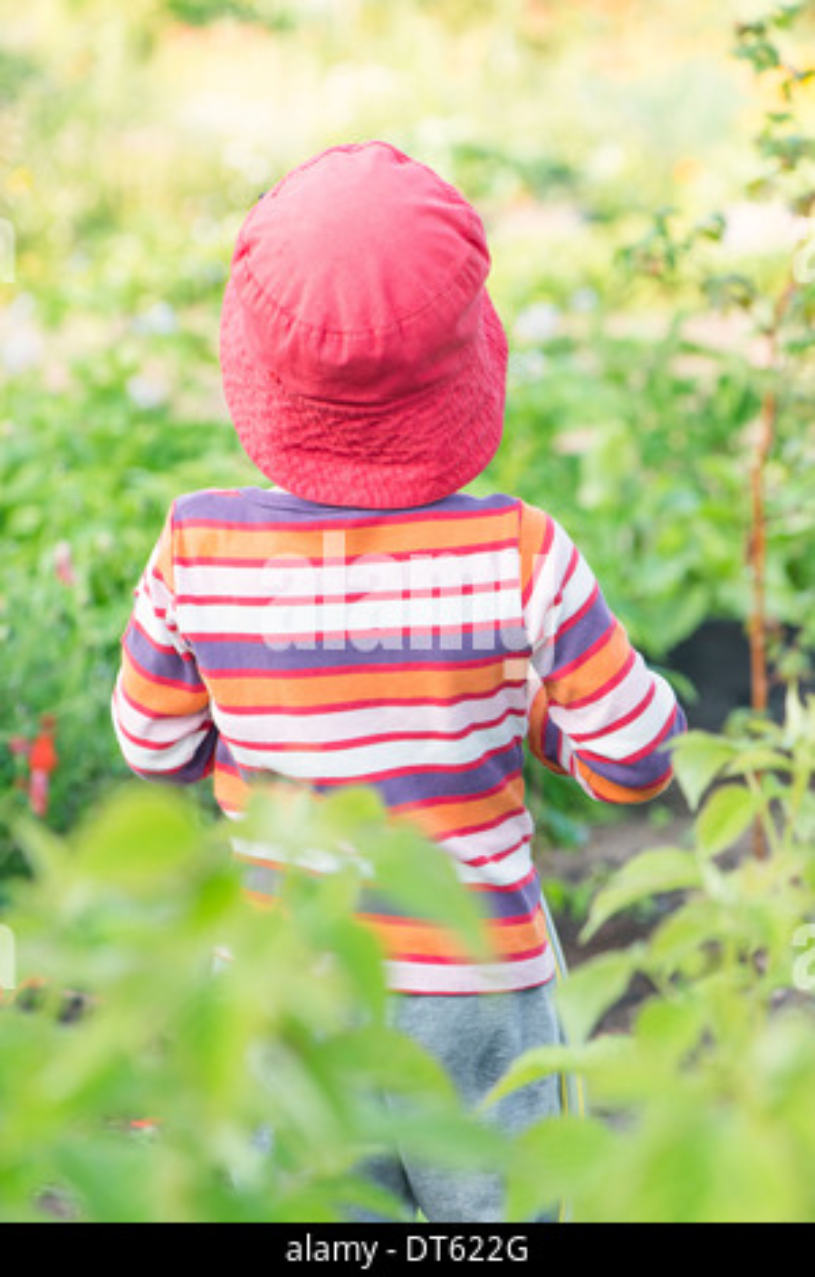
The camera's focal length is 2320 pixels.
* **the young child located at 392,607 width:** 0.33 m
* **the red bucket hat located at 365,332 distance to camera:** 1.52 m
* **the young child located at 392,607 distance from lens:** 1.61 m
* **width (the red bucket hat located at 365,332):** 0.24 m
